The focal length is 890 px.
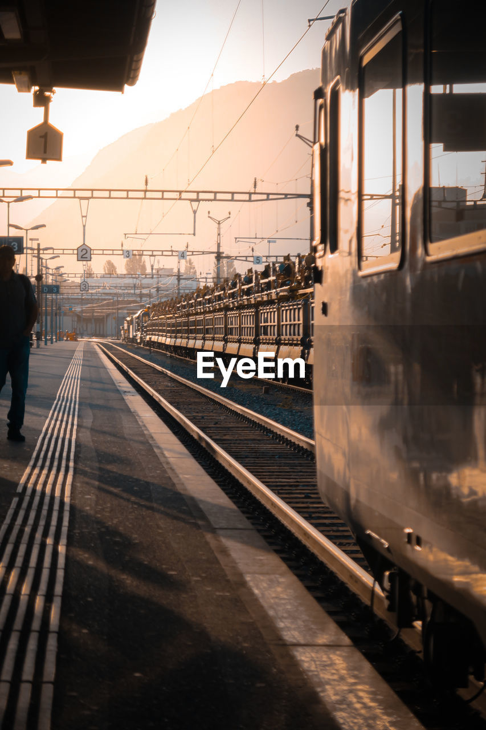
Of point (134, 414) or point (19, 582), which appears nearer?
point (19, 582)

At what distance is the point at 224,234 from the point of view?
57.6 metres

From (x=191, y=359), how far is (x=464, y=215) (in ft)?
126

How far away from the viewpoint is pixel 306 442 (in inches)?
393

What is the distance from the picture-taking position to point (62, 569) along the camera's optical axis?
15.3ft

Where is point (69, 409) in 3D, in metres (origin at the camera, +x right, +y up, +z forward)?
(-2.68, -0.68, 13.77)

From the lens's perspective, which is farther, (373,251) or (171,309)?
(171,309)

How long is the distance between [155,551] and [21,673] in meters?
1.89

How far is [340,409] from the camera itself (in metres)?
4.10

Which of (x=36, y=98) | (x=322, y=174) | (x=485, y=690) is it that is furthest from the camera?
(x=36, y=98)

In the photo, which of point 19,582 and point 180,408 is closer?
point 19,582

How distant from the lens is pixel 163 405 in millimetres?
15672

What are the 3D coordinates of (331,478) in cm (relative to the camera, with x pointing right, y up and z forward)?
(42, -54, 427)

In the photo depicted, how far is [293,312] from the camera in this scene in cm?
1938

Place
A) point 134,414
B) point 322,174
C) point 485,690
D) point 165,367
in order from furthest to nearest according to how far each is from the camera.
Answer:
1. point 165,367
2. point 134,414
3. point 322,174
4. point 485,690

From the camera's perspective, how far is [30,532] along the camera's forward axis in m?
5.44

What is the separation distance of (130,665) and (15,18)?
621 cm

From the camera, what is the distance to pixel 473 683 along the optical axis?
3225 mm

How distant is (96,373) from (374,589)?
2249 cm

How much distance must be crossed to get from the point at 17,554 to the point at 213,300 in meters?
28.8

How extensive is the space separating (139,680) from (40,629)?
2.23 ft

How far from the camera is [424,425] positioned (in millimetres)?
2859

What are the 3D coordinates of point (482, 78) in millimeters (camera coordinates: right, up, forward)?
(725, 867, 2699)
